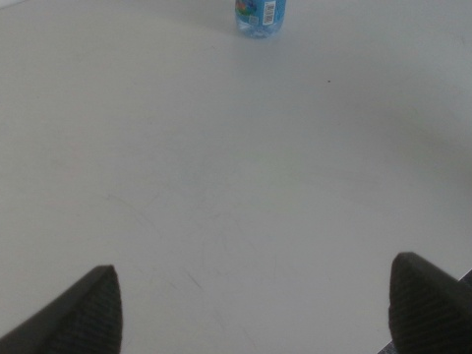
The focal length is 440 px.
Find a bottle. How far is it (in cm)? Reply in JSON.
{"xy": [259, 28], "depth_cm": 55.2}
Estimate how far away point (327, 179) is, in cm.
45.5
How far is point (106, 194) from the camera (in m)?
0.43
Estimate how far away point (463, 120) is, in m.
0.51
